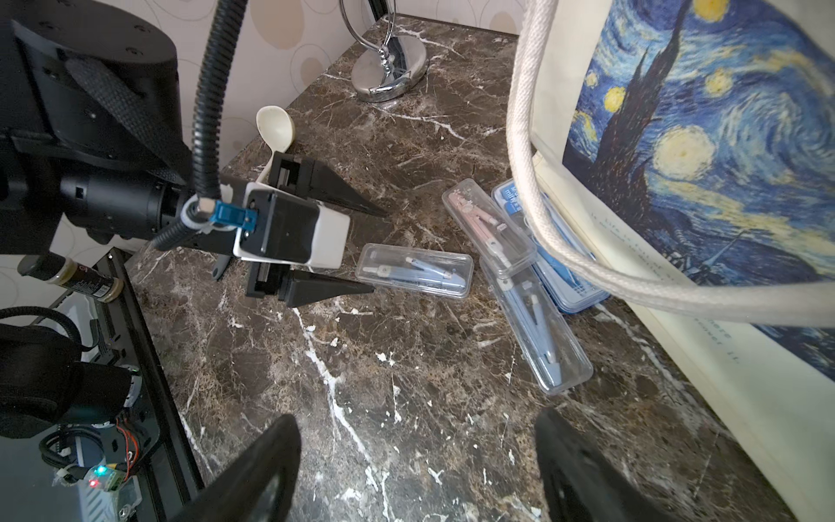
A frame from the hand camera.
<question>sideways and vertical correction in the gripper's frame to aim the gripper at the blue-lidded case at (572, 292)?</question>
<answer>You'd move 144 millimetres to the right and 60 millimetres down.</answer>
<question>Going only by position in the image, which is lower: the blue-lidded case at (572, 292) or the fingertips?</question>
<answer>In the image, the fingertips appear lower than the blue-lidded case at (572, 292).</answer>
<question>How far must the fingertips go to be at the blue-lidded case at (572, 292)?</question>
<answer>Something like 230 millimetres.</answer>
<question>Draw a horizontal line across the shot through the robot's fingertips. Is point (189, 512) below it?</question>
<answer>Yes.</answer>
